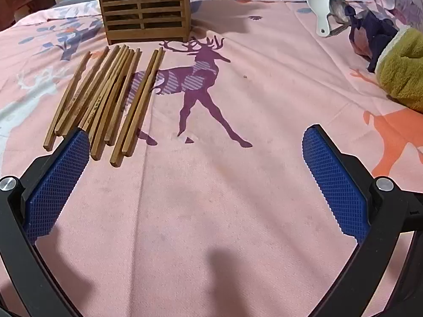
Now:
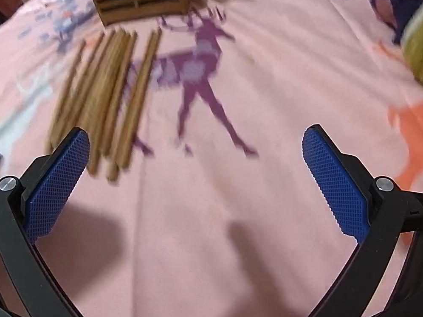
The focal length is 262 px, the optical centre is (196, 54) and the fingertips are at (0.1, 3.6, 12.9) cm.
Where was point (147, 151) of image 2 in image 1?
[150, 142]
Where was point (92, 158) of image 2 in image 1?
[96, 146]
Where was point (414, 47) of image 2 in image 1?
[386, 67]
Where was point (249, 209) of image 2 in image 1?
[247, 190]
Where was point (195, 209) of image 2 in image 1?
[196, 187]
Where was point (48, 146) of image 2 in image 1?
[50, 133]
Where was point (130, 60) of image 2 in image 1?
[134, 71]
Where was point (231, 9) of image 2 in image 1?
[227, 38]
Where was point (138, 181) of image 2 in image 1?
[141, 165]
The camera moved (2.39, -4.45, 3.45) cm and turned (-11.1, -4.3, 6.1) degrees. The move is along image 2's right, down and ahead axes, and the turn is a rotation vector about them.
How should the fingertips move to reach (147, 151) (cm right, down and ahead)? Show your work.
Match in image 1: (150, 142)
Lens distortion: small
With the camera's turn undone = (150, 142) rotated by (11.1, 4.3, -6.1) degrees = (178, 91)
Shift in y = 91 - 151 = -60 px
Pixels from centre = 91 - 54 = 37 px
Depth = (focal length * move down - pixels from centre * move ahead) / shift = (262 * (-4.45) - 37 * 3.45) / (-60) = (-1165.9 - 127.65) / (-60) = -1293.55 / (-60) = 21.6 cm
Right of the camera ~ -4.3 cm
Down from the camera ~ 8.6 cm
Offset = (right, down, depth) - fingertips = (-4.3, 8.6, 21.6) - (0.1, 3.6, 12.9) = (-4.4, 5.0, 8.7) cm
Between the fingers? no
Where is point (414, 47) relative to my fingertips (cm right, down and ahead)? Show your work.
Match in image 1: (386, 67)
Lens distortion: large, but it has little effect on this depth
With the camera's turn undone = (386, 67) rotated by (11.1, 4.3, -6.1) degrees = (419, -8)
Shift in y = -8 - 47 = -55 px
Pixels from centre = -8 - 54 = -62 px
Depth = (focal length * move down - pixels from centre * move ahead) / shift = (262 * (-4.45) - (-62) * 3.45) / (-55) = (-1165.9 - (-213.9)) / (-55) = -952 / (-55) = 17.3 cm
Right of the camera ~ 19.4 cm
Down from the camera ~ -0.7 cm
Offset = (right, down, depth) - fingertips = (19.4, -0.7, 17.3) - (0.1, 3.6, 12.9) = (19.3, -4.3, 4.4) cm
Between the fingers? no
